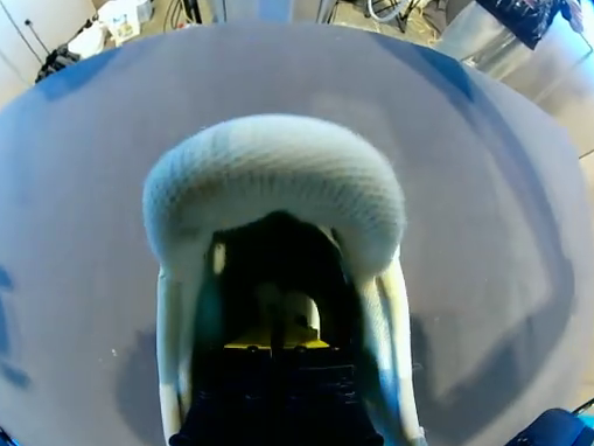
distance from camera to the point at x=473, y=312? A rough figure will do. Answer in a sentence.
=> Looking through the camera, the point at x=473, y=312 is about 15 cm away.
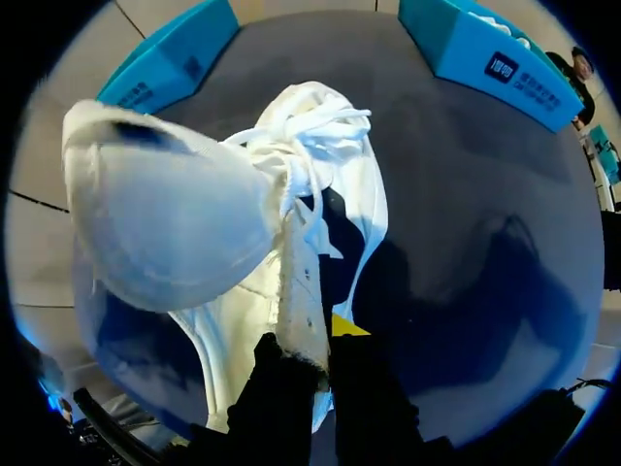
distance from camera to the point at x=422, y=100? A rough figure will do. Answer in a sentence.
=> Looking through the camera, the point at x=422, y=100 is about 20 cm away.
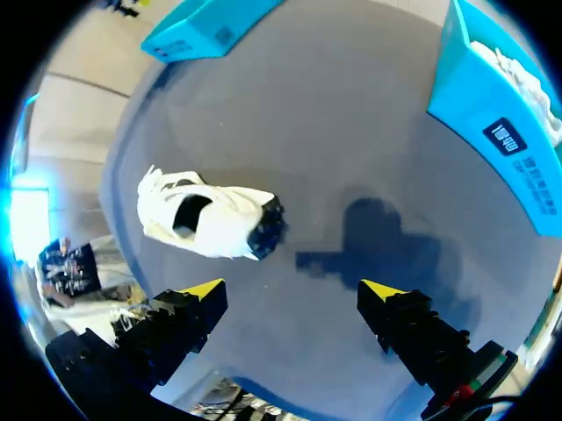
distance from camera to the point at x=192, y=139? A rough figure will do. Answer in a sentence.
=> Looking through the camera, the point at x=192, y=139 is about 29 cm away.
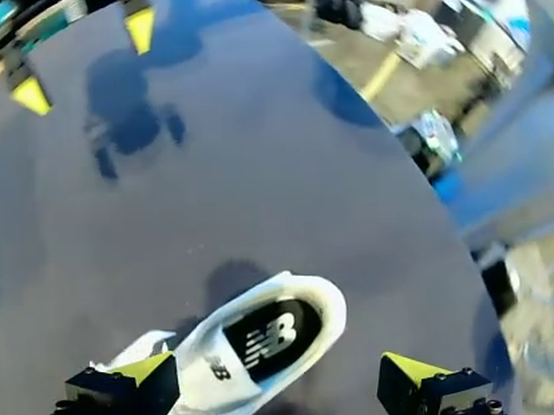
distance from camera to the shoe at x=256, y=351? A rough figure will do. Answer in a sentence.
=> Looking through the camera, the shoe at x=256, y=351 is about 22 cm away.
